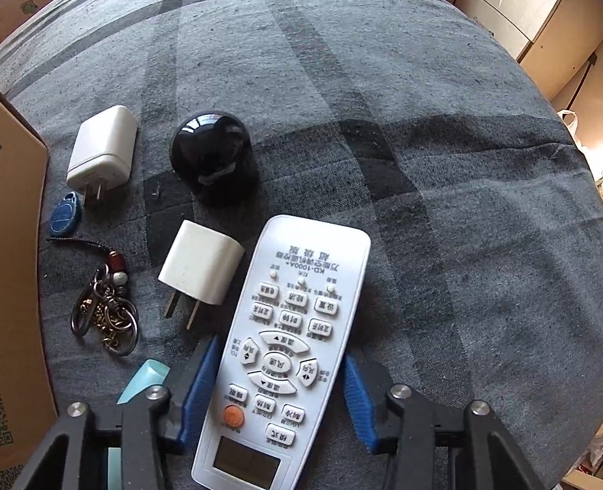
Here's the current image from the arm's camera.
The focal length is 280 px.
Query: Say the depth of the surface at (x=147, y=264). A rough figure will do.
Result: About 5 inches
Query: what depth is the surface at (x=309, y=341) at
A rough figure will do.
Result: About 4 inches
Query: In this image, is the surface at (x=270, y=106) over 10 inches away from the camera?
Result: Nope
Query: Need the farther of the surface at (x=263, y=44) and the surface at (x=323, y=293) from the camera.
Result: The surface at (x=263, y=44)
